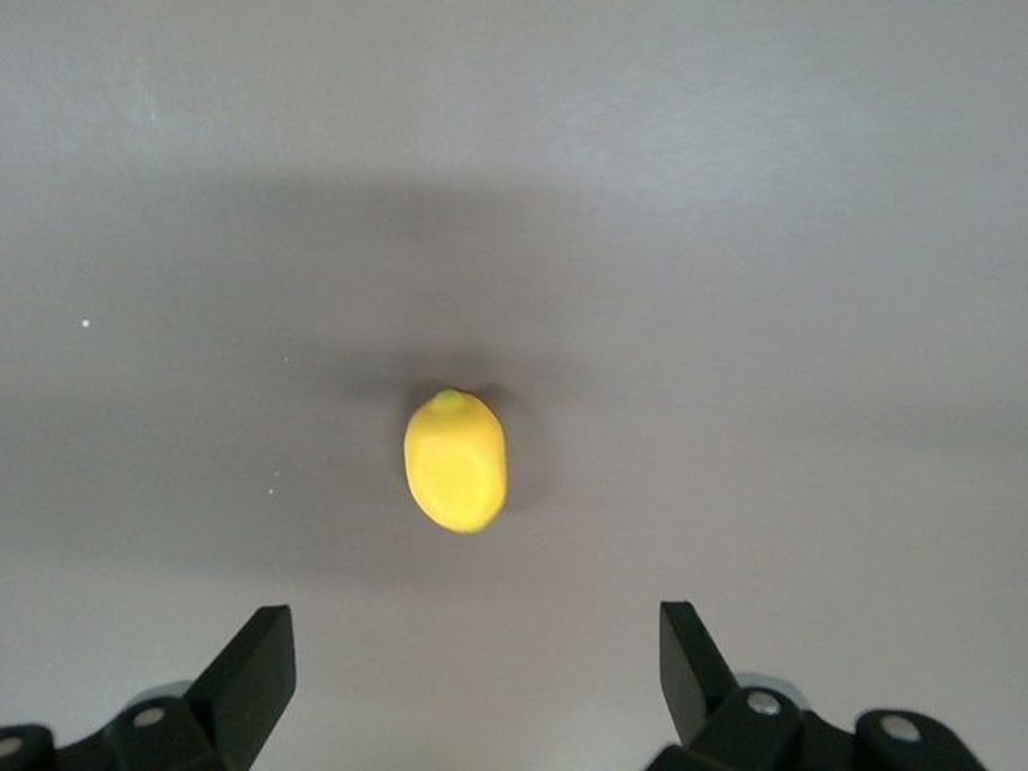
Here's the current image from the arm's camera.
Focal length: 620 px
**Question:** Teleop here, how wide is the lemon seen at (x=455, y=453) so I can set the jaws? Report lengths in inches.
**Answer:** Maybe 2.3in.

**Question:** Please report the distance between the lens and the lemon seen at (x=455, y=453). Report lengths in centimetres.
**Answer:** 35.9cm or so.

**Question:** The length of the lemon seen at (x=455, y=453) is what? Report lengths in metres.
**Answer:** Around 0.086m long.

